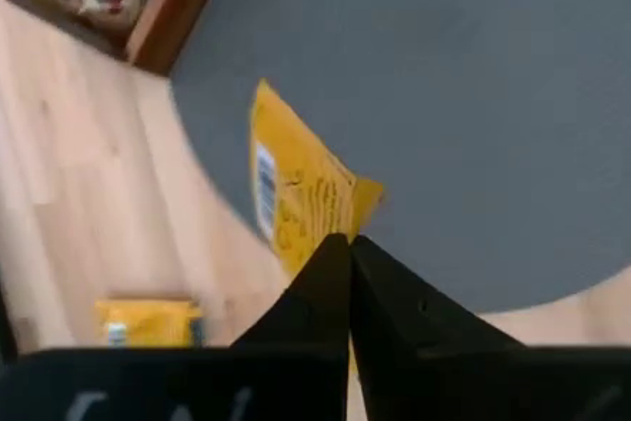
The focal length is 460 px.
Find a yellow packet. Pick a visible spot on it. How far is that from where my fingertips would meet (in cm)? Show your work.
Where the fingertips would meet: pixel (349, 259), depth ≈ 11.0 cm
Yellow packet: pixel (149, 323), depth ≈ 30.9 cm
Forward = object depth − fingertip depth = 30.9 − 11.0 = 19.9 cm
Right of the fingertips ≈ -11.5 cm
Down from the fingertips ≈ 7.8 cm
Distance = √(forward² + right² + down²) = √(19.9² + (-11.5)² + 7.8²) = 24.3 cm
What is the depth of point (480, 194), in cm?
29.0
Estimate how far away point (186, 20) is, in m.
0.286
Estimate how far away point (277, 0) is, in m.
0.294
